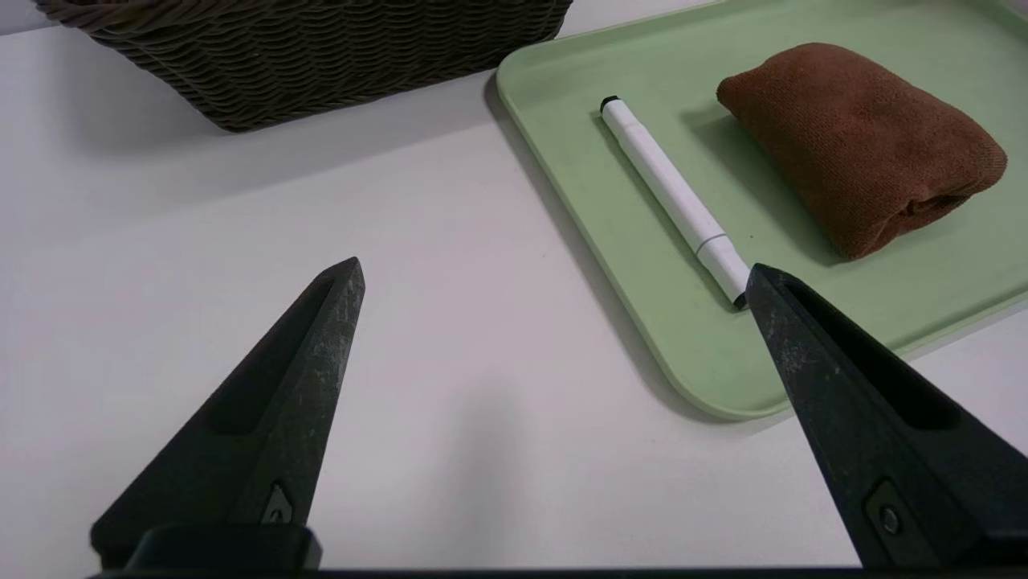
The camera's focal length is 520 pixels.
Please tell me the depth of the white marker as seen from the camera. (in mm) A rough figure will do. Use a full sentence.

From the viewpoint of this photo, the white marker is 259 millimeters away.

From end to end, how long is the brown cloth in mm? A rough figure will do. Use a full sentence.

Tip to tip, the brown cloth measures about 117 millimeters.

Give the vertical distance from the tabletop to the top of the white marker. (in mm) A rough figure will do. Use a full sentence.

The top of the white marker is 18 millimeters above the tabletop.

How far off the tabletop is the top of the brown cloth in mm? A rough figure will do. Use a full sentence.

The top of the brown cloth is 58 millimeters above the tabletop.

